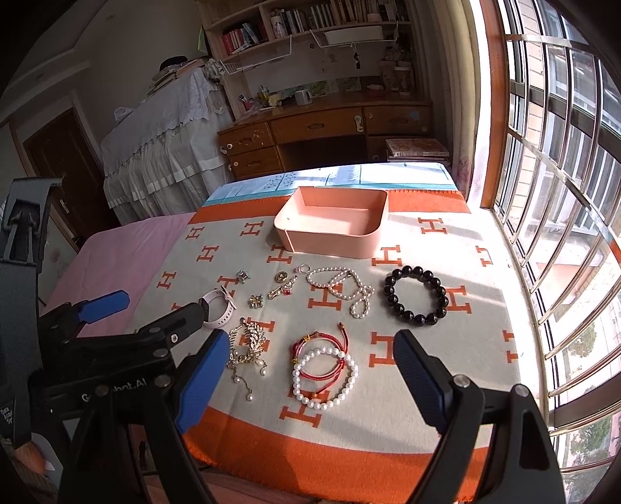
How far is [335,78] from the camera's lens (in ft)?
3.960

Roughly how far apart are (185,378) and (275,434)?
0.197 meters

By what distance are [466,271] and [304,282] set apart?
0.239 m

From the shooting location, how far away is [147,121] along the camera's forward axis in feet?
3.905

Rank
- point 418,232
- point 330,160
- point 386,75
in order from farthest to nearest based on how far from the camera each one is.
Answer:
point 330,160 > point 386,75 > point 418,232

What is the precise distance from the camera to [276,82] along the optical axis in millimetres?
1280

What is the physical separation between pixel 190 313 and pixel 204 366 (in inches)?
2.45

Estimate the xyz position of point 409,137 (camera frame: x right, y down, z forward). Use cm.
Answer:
(48.0, -63.4, 96.4)

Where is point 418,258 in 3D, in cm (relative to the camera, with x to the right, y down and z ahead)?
(15.7, -1.2, 32.6)

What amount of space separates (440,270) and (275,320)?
242 mm

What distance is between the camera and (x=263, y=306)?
33.4 cm

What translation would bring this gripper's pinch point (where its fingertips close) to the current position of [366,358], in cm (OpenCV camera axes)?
(6.1, 6.8, 12.2)

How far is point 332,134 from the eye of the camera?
1067mm

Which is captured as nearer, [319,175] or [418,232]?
[418,232]

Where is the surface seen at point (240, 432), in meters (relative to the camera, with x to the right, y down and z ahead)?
(-0.082, 0.192, 0.217)

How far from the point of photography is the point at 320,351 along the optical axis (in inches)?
10.53

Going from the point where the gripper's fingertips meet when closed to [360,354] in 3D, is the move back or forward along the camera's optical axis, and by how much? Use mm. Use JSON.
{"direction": "forward", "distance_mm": 127}

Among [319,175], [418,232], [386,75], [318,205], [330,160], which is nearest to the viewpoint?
[418,232]

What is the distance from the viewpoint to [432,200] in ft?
1.332

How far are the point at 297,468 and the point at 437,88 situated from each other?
1.339 meters

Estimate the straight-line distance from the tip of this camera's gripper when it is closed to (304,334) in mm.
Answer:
169

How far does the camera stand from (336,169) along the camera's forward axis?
1.889ft

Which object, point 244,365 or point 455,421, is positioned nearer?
point 455,421

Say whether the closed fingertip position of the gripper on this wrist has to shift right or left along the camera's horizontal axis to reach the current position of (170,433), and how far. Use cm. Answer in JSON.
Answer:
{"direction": "left", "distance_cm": 4.2}

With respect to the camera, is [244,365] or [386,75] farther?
[386,75]

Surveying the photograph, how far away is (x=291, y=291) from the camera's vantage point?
1.119 feet

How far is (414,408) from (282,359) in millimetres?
165
